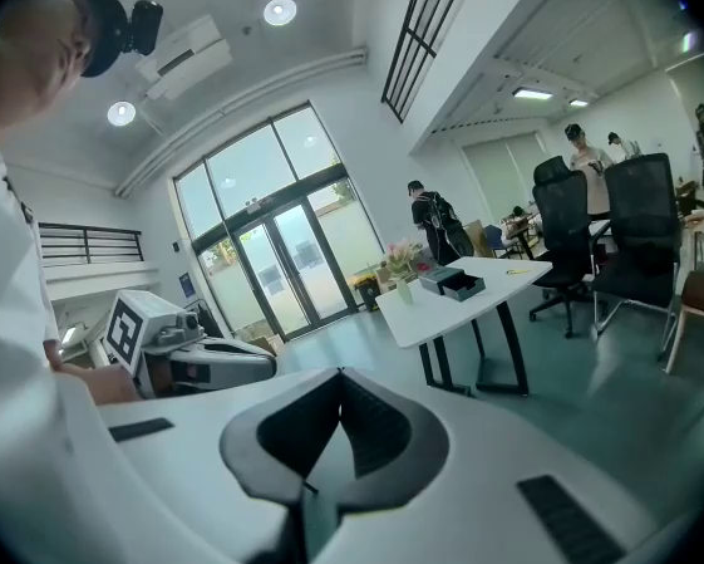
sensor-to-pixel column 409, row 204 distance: 3.25 metres
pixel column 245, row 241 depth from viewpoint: 3.39 metres
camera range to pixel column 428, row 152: 3.12 metres
